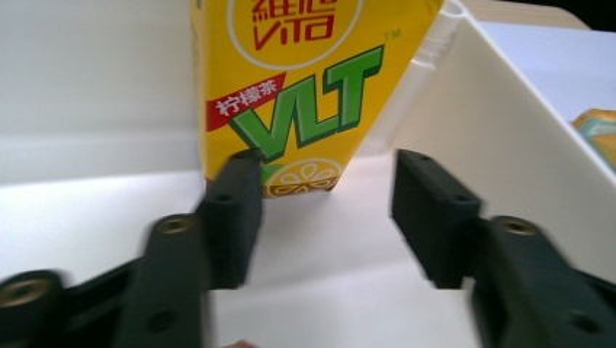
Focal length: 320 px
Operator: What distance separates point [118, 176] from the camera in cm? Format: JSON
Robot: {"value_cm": 14.5}
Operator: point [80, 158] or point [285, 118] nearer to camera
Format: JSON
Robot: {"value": "point [285, 118]"}
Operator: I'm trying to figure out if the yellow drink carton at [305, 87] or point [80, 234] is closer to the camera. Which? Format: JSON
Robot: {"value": "yellow drink carton at [305, 87]"}
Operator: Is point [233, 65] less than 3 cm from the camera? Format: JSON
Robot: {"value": false}
